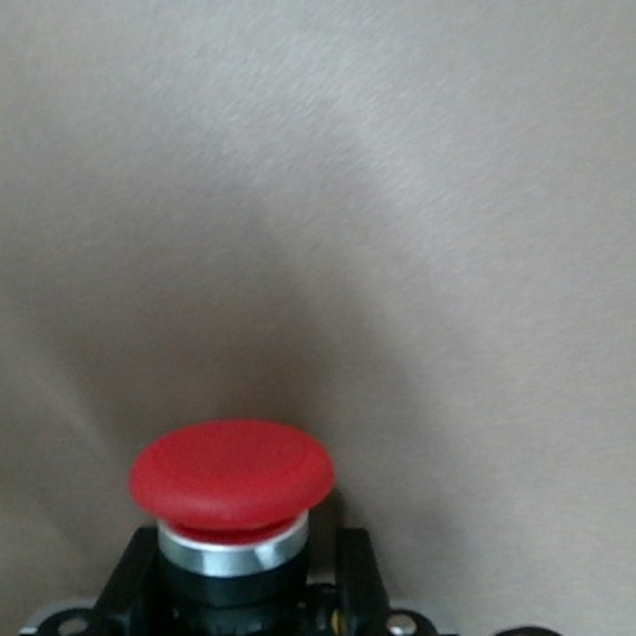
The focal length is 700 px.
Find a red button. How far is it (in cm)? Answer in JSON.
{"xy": [226, 481], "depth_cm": 12.8}
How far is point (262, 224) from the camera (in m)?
0.149
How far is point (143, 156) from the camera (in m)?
0.146
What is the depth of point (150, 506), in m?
0.126
